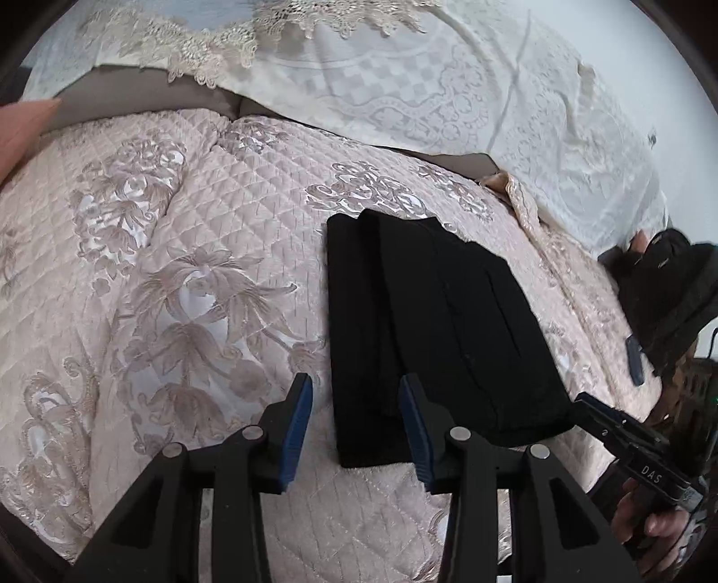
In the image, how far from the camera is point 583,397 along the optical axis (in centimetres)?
18.2

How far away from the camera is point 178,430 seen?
112 mm

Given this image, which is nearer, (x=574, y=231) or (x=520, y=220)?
(x=520, y=220)

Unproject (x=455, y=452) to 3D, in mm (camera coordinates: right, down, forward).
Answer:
(30, 43, 70)

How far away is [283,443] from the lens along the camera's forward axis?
0.073 meters

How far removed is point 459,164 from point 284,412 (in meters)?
0.561

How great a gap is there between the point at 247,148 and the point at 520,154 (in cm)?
54.1

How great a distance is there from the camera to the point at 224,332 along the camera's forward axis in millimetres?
155

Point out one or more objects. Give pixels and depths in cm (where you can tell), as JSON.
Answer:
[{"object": "black pants", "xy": [426, 323]}, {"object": "black bag", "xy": [669, 305]}, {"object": "pink quilted bedspread", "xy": [180, 269], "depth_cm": 17.3}]

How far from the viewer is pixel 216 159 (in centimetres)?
27.8

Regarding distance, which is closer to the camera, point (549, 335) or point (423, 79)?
point (549, 335)

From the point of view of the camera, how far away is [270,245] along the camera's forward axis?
213 millimetres

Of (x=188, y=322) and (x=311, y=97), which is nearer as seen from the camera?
(x=188, y=322)

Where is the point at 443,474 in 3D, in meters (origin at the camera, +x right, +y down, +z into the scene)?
(0.025, 0.047, 0.064)

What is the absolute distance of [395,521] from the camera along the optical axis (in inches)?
4.68

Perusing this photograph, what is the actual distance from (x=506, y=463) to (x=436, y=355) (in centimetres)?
10.4

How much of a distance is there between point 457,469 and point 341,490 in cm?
8.4

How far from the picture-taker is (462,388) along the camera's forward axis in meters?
0.160
